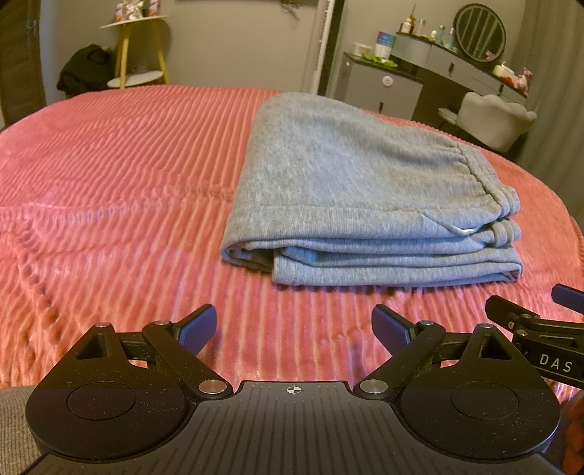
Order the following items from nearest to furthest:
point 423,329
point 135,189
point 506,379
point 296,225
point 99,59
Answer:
point 506,379 < point 423,329 < point 296,225 < point 135,189 < point 99,59

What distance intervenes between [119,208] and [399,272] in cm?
28.0

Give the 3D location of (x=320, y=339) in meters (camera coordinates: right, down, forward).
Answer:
(0.019, 0.068, 0.189)

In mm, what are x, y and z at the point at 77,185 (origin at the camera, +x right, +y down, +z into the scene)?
(-271, -74, 260)

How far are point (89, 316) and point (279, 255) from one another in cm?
16.5

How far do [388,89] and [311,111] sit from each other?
1224 millimetres

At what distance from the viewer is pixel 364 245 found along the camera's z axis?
208 mm

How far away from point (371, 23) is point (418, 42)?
368mm

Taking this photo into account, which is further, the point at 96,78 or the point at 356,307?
the point at 96,78

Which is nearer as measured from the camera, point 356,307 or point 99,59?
point 356,307

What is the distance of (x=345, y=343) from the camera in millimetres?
189

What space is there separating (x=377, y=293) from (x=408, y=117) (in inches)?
56.42

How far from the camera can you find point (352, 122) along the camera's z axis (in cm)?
29.7

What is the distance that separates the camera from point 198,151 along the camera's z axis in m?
0.335

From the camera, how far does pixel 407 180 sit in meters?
0.269

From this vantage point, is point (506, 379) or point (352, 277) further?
point (352, 277)

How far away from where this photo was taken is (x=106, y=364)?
0.061 metres

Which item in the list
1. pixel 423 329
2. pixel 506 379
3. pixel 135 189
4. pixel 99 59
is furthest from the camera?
pixel 99 59

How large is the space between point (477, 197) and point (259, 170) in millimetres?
234

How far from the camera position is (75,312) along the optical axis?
0.170 metres

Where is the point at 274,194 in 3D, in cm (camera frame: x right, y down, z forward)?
(-1.6, -4.1, 22.1)

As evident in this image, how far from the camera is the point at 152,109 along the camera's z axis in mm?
412

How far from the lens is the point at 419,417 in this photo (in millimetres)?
49
